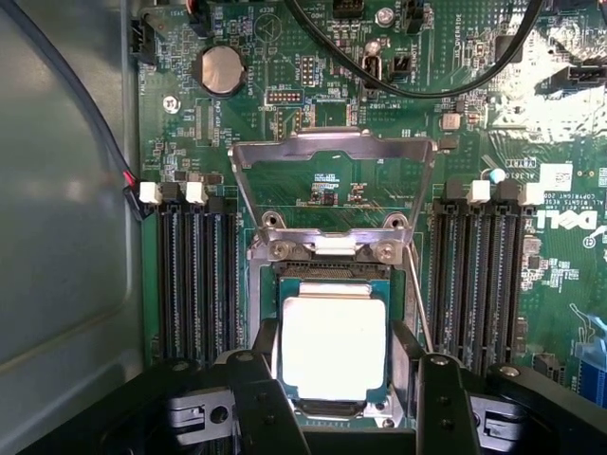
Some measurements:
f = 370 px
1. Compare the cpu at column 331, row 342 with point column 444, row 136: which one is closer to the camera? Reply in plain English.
Of the cpu at column 331, row 342 and point column 444, row 136, nearest the camera position is the cpu at column 331, row 342.
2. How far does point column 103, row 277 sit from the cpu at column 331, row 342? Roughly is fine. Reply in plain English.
From the cpu at column 331, row 342 to point column 103, row 277 it is 10 cm.
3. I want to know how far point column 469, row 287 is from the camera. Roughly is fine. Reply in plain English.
Point column 469, row 287 sits 17 cm from the camera.
